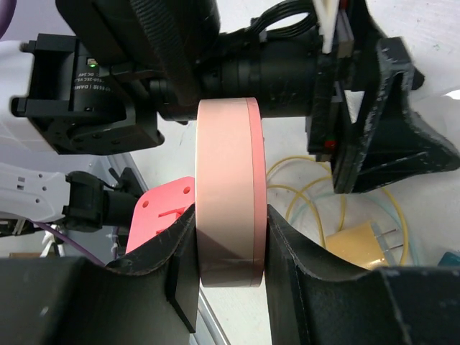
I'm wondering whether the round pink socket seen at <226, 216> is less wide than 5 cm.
yes
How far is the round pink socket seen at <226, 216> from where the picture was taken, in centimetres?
The camera is 10.8 cm from the round pink socket seen at <226, 216>.
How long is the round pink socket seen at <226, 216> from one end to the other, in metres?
Around 0.085 m long.
